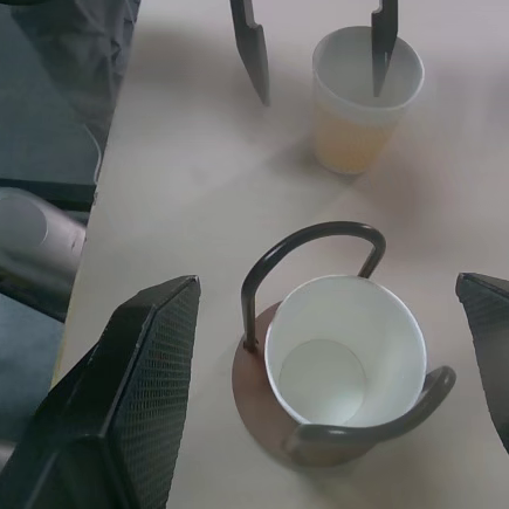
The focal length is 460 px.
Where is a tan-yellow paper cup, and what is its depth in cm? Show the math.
Location: (357, 121)
Endpoints: (368, 27), (368, 167)
Span in the image = 167 - 27 = 140 px
True span ≈ 9.7 cm
Distance from the camera = focal length × true span / span in the image = 460 × 9.7 / 140 = 31.9 cm
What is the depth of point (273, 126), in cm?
37.4
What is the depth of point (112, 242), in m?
0.325
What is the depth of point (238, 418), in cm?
27.8
